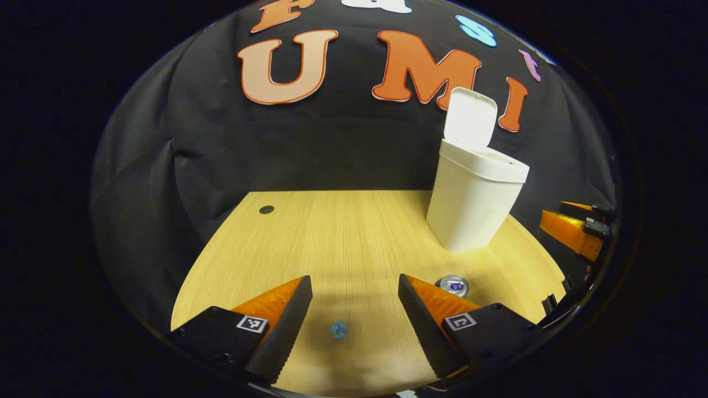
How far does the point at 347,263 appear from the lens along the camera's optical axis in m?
0.351

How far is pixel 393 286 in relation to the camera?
0.996 ft

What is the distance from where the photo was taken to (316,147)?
489 mm

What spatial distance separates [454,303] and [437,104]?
0.554 m

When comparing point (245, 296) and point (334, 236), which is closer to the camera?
point (245, 296)

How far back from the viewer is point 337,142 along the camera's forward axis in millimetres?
482

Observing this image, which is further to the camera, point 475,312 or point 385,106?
point 385,106

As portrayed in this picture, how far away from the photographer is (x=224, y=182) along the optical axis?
49.1cm

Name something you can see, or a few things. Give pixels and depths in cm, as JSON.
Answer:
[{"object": "pop can", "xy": [452, 286], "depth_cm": 28.0}, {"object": "wooden table", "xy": [332, 232], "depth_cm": 43.1}, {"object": "small blue crumpled paper", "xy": [338, 330], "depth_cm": 21.9}, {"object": "white bin", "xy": [475, 193], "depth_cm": 29.4}]

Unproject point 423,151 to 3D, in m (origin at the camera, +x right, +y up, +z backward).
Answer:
(0.223, 0.188, -0.510)

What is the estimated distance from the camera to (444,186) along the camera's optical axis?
392 millimetres

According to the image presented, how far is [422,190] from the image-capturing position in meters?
0.618

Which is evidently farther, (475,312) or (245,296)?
(245,296)

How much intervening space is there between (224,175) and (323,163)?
0.347m

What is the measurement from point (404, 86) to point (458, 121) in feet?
0.598

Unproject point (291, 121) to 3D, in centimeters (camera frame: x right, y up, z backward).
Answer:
(-17.3, 26.1, -42.7)

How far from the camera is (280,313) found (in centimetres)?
8.4

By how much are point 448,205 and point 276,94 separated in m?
0.558
